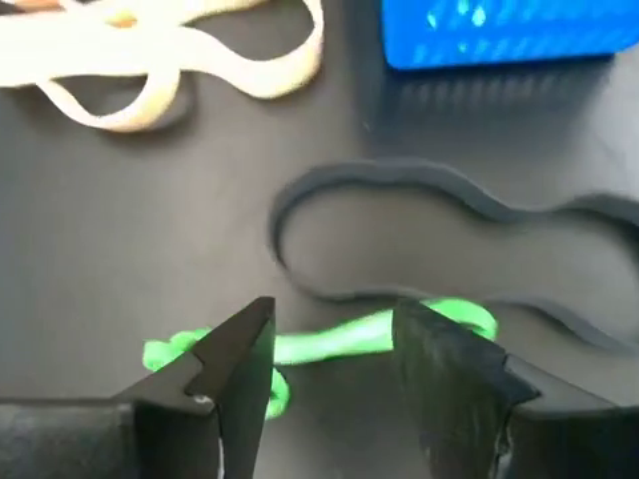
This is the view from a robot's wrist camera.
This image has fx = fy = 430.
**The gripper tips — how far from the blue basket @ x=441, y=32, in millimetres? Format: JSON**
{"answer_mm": 101}

